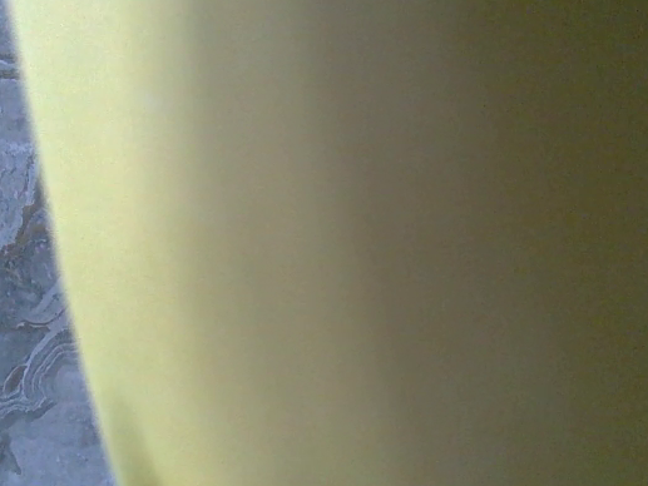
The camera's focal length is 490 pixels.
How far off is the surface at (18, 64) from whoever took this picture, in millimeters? 181 millimeters
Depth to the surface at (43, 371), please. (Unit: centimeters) 19.8 centimeters
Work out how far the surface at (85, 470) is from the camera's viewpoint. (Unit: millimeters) 199 millimeters
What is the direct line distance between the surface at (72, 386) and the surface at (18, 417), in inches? 1.3 inches
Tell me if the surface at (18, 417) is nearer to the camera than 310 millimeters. Yes
